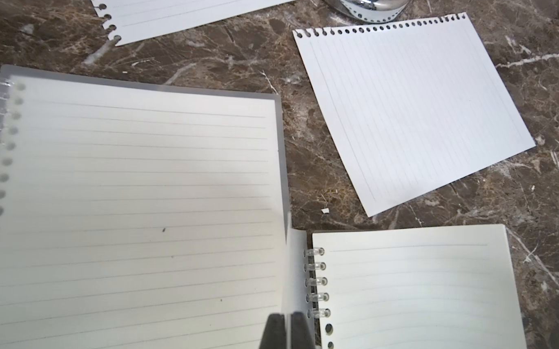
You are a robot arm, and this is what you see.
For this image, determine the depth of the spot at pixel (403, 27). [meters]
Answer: 0.309 m from the camera.
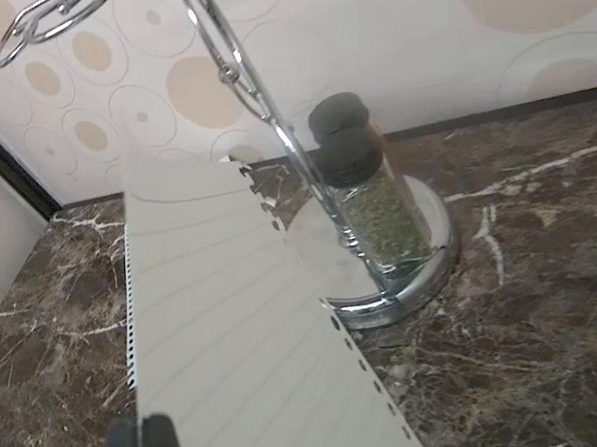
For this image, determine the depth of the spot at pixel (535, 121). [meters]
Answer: 0.496 m from the camera.
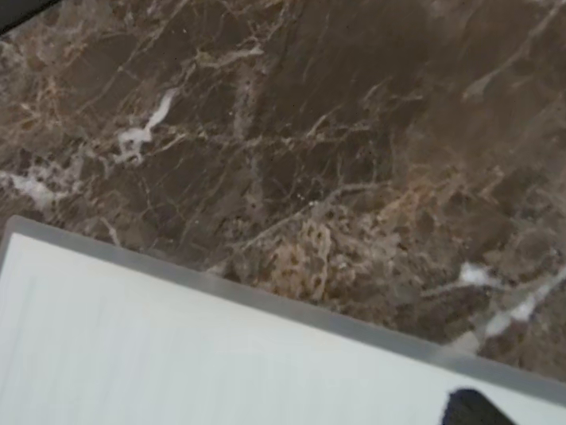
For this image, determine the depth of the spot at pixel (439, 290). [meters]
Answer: 0.181 m from the camera.
